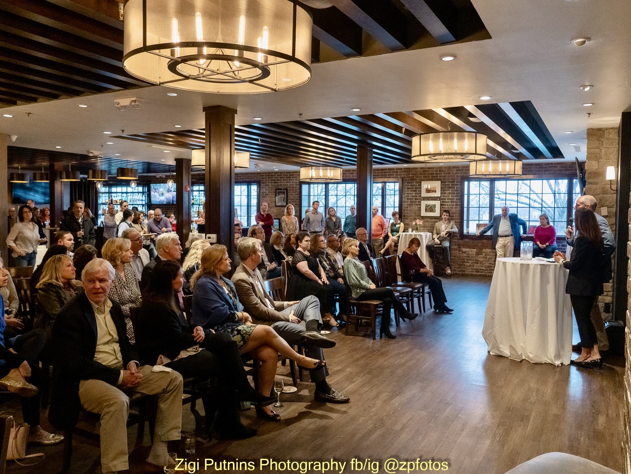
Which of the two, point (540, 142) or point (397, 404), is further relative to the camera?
point (540, 142)

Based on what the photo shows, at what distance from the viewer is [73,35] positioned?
411cm

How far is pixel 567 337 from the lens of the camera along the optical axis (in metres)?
5.22

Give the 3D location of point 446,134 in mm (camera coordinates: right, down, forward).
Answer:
(1689, -1318, 6716)

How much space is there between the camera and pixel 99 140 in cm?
998

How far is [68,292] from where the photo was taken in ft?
12.4

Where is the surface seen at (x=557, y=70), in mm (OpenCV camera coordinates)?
(2172, -1494, 4681)

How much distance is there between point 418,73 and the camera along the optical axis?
4.81m

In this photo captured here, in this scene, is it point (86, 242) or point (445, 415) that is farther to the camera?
point (86, 242)

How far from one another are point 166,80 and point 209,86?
0.24m

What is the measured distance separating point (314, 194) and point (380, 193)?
245 cm

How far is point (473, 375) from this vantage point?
486 centimetres

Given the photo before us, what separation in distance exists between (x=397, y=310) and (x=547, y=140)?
506cm

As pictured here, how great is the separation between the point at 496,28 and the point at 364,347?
358 cm

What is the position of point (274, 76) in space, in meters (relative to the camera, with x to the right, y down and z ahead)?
(-0.23, -0.90, 2.91)

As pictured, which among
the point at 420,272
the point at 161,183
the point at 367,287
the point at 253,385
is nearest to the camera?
the point at 253,385

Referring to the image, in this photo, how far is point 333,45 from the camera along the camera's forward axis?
403 cm

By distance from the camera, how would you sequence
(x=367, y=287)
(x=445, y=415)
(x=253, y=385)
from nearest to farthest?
(x=445, y=415), (x=253, y=385), (x=367, y=287)

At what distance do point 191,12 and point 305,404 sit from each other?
2.99 m

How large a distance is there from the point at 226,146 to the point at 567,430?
489 centimetres

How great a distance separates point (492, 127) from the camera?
7872mm

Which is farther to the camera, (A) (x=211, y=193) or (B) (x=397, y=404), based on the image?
(A) (x=211, y=193)

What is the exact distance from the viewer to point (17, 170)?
728 inches
